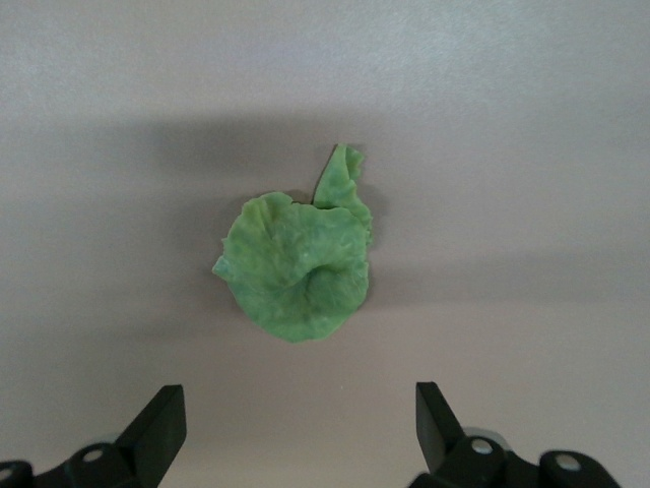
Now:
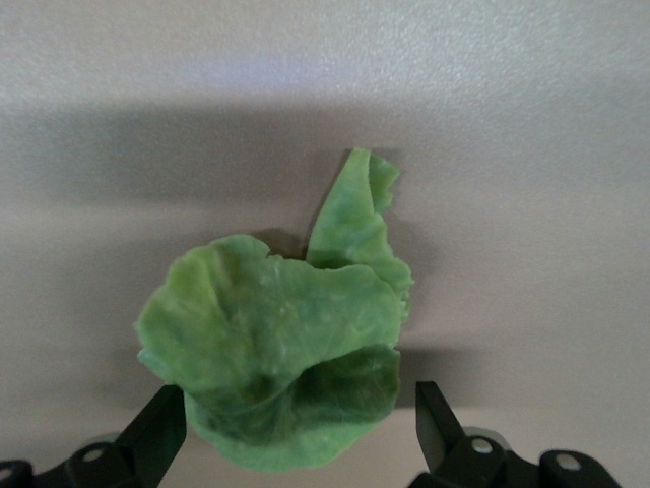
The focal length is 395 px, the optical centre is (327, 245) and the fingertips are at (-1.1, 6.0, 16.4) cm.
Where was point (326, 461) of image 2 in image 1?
[326, 335]
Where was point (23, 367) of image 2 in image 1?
[139, 275]
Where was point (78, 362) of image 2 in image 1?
[172, 272]
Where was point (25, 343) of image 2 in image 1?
[141, 260]
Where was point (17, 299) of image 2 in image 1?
[138, 234]
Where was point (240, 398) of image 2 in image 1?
[277, 282]
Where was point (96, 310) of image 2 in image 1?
[185, 240]
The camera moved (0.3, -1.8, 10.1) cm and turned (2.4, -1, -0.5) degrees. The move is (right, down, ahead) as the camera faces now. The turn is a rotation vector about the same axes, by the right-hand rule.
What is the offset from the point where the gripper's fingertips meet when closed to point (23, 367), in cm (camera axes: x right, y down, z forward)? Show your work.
In image 1: (139, 275)
Lens distortion: small
Without the rotation = (139, 275) rotated by (-2.4, 1, 0.5) degrees = (146, 290)
Disparity in x = 146 − 23 = 123 px
Pixels from centre = 146 − 327 = -181 px
Depth = (focal length × move right − pixels from centre × move ahead) ÷ disparity = (395 × 0.3 − (-181) × 10.1) ÷ 123 = (118.5 − (-1828.1)) ÷ 123 = 1946.6 ÷ 123 = 15.8 cm
Right of the camera ≈ -12.3 cm
Down from the camera ≈ 5.0 cm
Offset = (right, down, depth) − fingertips = (-12.3, 5.0, 15.8) − (-1.1, 6.0, 16.4) = (-11.2, -1.0, -0.6) cm
Between the fingers? no
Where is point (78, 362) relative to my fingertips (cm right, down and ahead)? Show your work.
In image 1: (172, 272)
Lens distortion: small
Without the rotation = (172, 272) rotated by (-2.4, 1, 0.5) degrees = (179, 287)
Disparity in x = 179 − 78 = 101 px
Pixels from centre = 179 − 327 = -148 px
Depth = (focal length × move right − pixels from centre × move ahead) ÷ disparity = (395 × 0.3 − (-148) × 10.1) ÷ 101 = (118.5 − (-1494.8)) ÷ 101 = 1613.3 ÷ 101 = 16.0 cm
Right of the camera ≈ -10.3 cm
Down from the camera ≈ 4.8 cm
Offset = (right, down, depth) − fingertips = (-10.3, 4.8, 16.0) − (-1.1, 6.0, 16.4) = (-9.2, -1.2, -0.4) cm
Between the fingers? no
